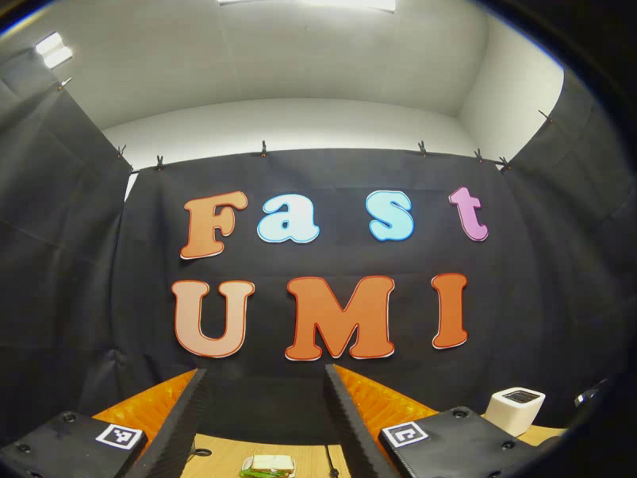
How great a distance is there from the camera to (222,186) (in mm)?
1080

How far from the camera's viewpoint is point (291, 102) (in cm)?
236.2

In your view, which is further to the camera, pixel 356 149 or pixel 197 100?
pixel 197 100

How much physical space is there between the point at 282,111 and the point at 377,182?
1.824 m

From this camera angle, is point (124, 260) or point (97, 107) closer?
point (124, 260)

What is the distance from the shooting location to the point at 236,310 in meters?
0.760

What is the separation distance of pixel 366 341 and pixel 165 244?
0.873m

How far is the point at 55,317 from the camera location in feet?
1.326

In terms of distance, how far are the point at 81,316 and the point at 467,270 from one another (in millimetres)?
1422

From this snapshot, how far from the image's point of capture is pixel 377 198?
1.028 meters

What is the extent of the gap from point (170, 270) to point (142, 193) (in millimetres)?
567

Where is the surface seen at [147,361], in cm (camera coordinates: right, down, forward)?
(-58.9, 50.7, 64.7)

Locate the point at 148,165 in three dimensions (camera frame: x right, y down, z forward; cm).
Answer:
(-100.8, -54.6, 123.0)

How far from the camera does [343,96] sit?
2461mm

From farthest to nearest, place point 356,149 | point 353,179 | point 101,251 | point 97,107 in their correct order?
point 97,107, point 356,149, point 353,179, point 101,251

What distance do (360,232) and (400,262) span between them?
0.194 meters

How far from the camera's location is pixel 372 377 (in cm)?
69.1

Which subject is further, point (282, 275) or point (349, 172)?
point (349, 172)

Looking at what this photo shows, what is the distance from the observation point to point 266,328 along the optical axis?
0.743 metres

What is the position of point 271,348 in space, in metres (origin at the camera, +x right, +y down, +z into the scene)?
(-0.134, 0.391, 0.716)

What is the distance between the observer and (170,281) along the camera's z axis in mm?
802

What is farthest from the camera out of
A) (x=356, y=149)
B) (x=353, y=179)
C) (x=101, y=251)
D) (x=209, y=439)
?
(x=356, y=149)

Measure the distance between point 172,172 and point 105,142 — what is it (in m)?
0.460
